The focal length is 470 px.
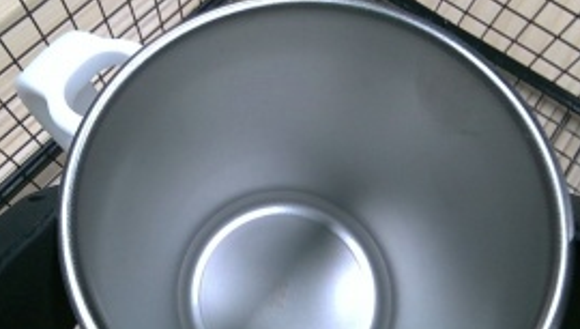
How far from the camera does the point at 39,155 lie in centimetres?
19.1

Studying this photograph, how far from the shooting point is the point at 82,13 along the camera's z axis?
0.756 ft

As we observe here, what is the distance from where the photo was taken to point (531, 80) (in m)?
0.227

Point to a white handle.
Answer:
[67,84]

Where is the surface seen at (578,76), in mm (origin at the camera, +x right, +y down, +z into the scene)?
(138, -42, 234)

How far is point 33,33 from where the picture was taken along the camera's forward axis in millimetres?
224

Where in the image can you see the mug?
(310, 213)

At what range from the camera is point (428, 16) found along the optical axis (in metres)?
0.239

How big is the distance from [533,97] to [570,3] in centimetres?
6.6

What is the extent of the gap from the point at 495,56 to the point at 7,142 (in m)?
0.230

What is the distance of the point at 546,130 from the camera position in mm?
224

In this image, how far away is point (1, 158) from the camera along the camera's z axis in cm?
19.7

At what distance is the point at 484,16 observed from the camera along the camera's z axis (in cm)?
24.6

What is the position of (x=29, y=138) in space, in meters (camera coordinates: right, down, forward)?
(-0.117, -0.012, 0.202)
